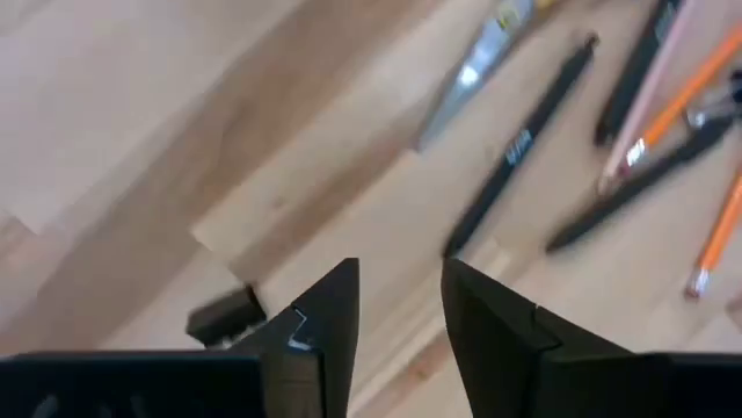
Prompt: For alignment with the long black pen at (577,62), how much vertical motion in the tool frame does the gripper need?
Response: up by 0.063 meters

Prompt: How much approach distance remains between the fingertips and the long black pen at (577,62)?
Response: 0.123 meters

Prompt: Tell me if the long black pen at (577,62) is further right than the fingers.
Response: yes

